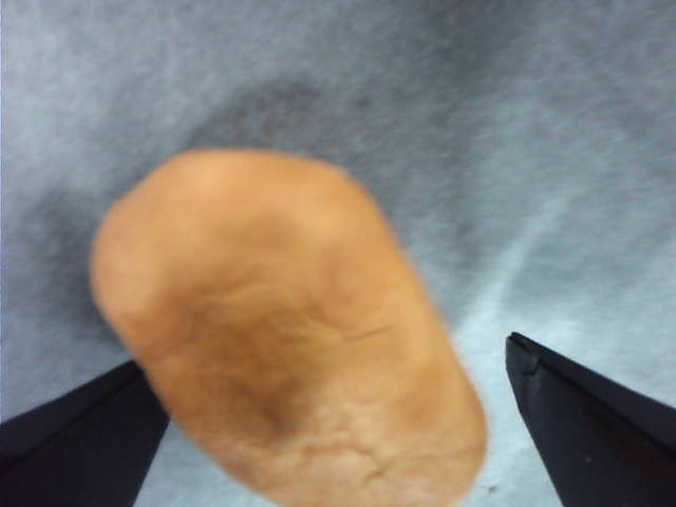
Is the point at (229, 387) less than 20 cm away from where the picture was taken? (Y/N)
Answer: Y.
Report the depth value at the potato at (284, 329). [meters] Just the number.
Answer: 0.098
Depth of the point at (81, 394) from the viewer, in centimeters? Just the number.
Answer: 9.6
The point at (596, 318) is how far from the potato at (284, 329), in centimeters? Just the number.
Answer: 13.0
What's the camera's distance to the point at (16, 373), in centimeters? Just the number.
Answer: 13.7
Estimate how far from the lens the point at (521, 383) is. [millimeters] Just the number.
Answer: 123
